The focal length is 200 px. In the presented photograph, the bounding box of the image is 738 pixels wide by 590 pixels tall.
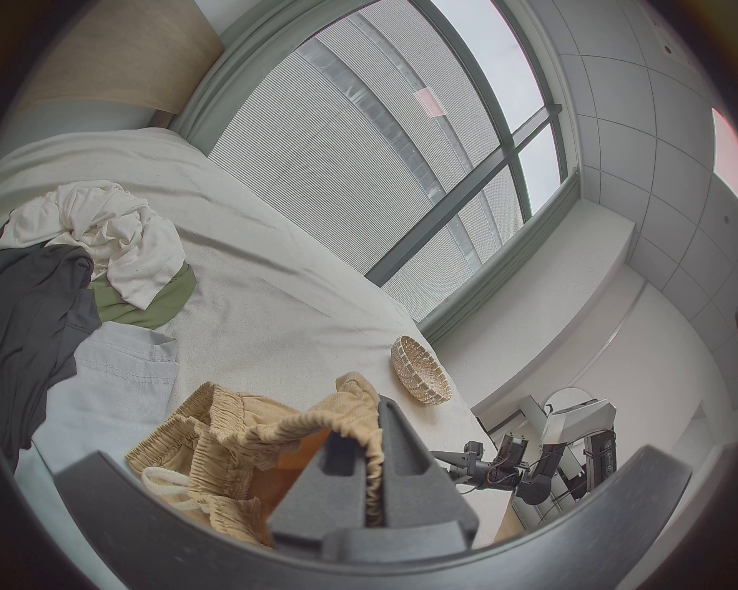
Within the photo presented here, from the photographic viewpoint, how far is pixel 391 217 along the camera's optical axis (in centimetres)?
135.8

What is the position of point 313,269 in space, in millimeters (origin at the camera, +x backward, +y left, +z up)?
(-750, 209, 97)

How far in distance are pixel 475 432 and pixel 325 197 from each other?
1498 mm

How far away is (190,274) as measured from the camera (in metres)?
0.27

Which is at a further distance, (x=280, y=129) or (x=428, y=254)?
(x=428, y=254)

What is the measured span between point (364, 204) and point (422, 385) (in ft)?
3.68

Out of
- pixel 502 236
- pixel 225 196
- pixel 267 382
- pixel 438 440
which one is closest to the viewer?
pixel 267 382

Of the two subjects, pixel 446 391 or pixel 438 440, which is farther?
pixel 446 391

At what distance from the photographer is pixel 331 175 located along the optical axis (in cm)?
105.4

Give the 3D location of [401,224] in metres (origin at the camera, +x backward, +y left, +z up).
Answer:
(-1.419, -0.252, 0.525)

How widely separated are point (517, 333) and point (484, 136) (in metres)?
1.75

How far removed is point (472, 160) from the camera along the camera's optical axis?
125.7 cm

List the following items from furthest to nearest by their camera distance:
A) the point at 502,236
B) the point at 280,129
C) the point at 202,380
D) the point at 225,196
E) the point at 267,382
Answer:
the point at 502,236 → the point at 280,129 → the point at 225,196 → the point at 267,382 → the point at 202,380

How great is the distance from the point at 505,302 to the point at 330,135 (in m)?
2.08

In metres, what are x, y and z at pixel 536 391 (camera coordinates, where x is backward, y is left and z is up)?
(-1.717, -1.947, -1.120)

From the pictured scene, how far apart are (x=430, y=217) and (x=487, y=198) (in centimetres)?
54.7

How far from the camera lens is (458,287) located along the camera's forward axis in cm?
179.9

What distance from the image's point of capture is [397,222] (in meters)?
1.40

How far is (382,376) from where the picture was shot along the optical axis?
550 mm

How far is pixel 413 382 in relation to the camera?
21.33 inches

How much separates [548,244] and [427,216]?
1551 millimetres

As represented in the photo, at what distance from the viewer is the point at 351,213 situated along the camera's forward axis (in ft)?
4.07

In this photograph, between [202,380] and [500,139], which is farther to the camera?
[500,139]
